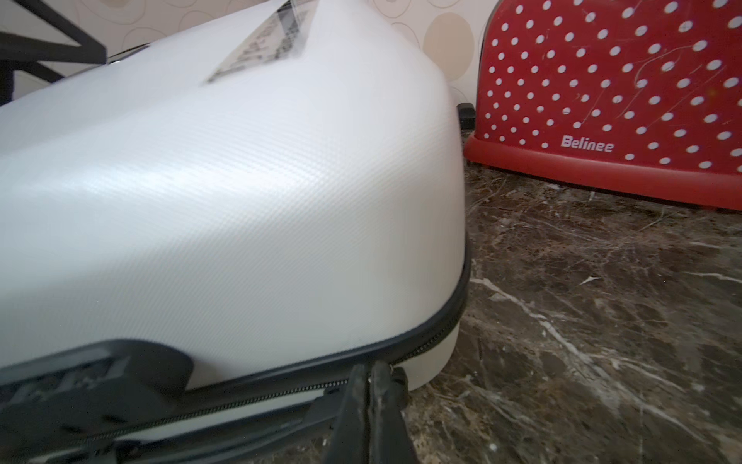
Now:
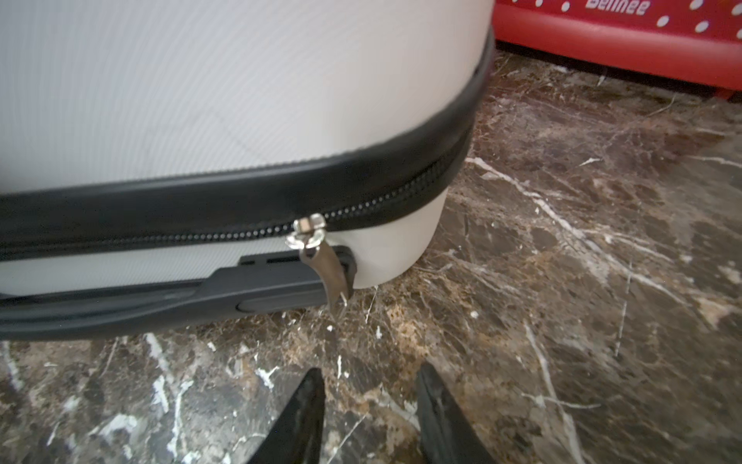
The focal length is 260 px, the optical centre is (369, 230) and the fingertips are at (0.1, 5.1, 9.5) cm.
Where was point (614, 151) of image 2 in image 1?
[611, 269]
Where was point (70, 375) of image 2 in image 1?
out of view
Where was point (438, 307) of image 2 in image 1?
[459, 438]
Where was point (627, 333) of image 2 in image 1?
out of view
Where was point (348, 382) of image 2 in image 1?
out of view
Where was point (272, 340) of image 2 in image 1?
out of view
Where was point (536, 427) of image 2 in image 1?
out of view
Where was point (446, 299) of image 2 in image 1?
[466, 429]
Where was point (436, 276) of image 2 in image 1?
[456, 404]
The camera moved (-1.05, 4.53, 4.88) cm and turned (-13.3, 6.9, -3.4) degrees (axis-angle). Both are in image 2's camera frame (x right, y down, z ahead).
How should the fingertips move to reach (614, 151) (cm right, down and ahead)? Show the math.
In image 1: (611, 269)
Lens distortion: small, but non-square pixels can throw off triangulation
Depth by eye ≈ 20.5 cm
Right of the camera ≈ 19.3 cm
Down from the camera ≈ -5.8 cm
From the fingertips = (right, down, depth) - fingertips = (19.3, -5.8, 20.5) - (0.1, 5.1, 9.5) = (19.2, -10.9, 11.0) cm
If I closed now, would that point be between the fingertips? no
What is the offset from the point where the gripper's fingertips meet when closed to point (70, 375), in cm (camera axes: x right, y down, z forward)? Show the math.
In image 1: out of view, so can't triangulate
Depth by eye ≈ 16.0 cm
Right of the camera ≈ -18.4 cm
Down from the camera ≈ 8.4 cm
From the fingertips = (right, down, depth) - fingertips = (-18.4, 8.4, 16.0) - (0.1, 5.1, 9.5) = (-18.5, 3.3, 6.5) cm
If I closed now, would that point be between the fingertips? no
